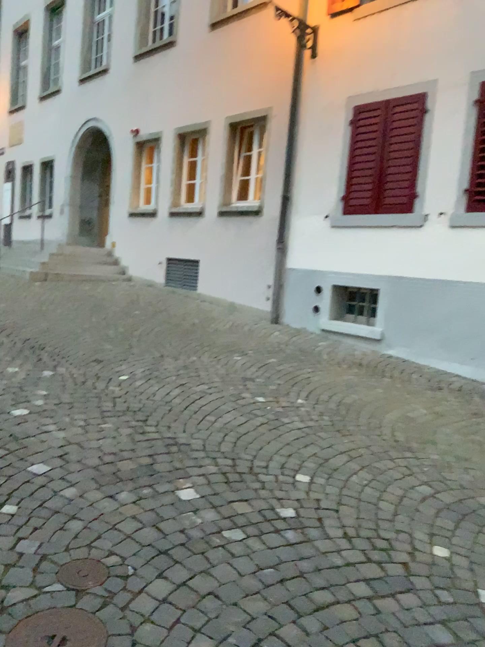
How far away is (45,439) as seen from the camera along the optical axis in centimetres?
303

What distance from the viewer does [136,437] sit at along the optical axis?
3.27 metres

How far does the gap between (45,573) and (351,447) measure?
215 cm

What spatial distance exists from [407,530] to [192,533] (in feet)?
3.45

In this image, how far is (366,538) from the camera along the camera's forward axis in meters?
2.47

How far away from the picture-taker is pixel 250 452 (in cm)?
329

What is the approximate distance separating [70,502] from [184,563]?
647 mm

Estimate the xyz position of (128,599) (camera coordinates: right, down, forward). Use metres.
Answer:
(-0.40, 1.00, 1.89)

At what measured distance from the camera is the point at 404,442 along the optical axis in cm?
372

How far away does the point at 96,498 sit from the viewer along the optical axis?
2.50m

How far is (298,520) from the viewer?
254cm

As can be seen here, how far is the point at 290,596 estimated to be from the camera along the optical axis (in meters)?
2.01

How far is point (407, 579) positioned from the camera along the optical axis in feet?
7.24

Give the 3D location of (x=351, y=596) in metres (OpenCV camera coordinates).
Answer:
(0.42, 1.07, 2.05)

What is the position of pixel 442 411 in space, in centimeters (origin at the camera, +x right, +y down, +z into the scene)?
(166, 79, 443)

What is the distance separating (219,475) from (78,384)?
65.9 inches

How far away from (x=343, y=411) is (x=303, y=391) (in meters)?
0.51
